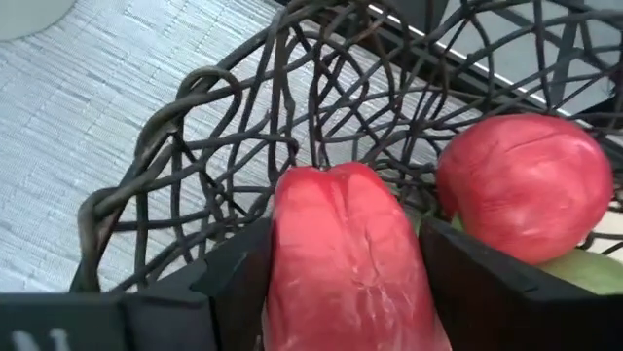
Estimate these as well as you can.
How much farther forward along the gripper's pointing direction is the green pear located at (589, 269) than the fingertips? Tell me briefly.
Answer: 1 inch more.
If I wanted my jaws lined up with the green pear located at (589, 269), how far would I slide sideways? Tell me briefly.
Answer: 5 inches to the right, approximately.
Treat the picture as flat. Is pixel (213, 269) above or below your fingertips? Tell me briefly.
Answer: Pixel (213, 269) appears below the fingertips in the picture.
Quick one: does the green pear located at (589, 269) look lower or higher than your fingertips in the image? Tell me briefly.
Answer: In the image, the green pear located at (589, 269) appears lower than the fingertips.
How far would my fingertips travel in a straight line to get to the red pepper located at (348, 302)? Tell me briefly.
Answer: The gap is 1 inch.
